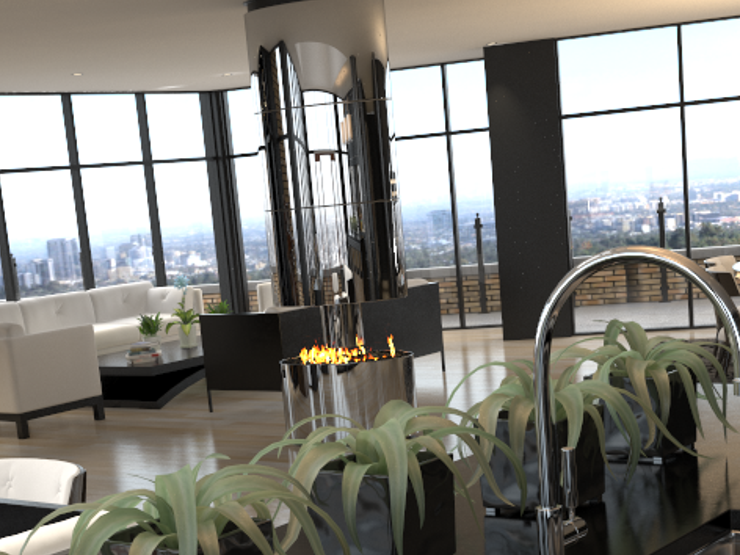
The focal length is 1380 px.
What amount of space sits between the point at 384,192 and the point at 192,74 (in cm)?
515

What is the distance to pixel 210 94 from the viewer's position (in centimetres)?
1525

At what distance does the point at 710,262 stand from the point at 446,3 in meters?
2.69

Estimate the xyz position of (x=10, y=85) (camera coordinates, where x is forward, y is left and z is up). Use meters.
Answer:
(12.44, 3.17, 1.67)

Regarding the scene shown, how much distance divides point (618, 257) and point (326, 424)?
706 centimetres

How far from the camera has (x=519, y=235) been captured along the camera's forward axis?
43.6 feet

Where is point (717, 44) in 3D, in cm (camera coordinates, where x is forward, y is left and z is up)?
(1279, -307, 203)

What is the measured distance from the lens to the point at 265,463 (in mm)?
8292

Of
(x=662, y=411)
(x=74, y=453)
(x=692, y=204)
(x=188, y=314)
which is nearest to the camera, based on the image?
(x=662, y=411)

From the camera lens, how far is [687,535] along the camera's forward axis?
1909 mm

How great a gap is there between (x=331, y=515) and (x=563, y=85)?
11685 mm

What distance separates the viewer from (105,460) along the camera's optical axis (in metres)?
8.88

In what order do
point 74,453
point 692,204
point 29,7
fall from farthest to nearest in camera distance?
point 692,204 > point 74,453 > point 29,7

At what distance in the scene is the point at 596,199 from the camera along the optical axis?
13182 mm

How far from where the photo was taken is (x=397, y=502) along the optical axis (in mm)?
1711

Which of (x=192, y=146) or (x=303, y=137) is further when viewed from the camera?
(x=192, y=146)

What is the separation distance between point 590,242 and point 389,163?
16.8 ft

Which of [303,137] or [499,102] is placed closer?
[303,137]

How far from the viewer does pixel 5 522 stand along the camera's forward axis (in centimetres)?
411

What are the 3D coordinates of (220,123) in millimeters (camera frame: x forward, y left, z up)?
(15257, 1619, 1642)

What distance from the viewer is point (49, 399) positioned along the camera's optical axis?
1023 centimetres

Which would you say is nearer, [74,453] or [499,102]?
[74,453]

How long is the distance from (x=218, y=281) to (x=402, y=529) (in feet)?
45.0
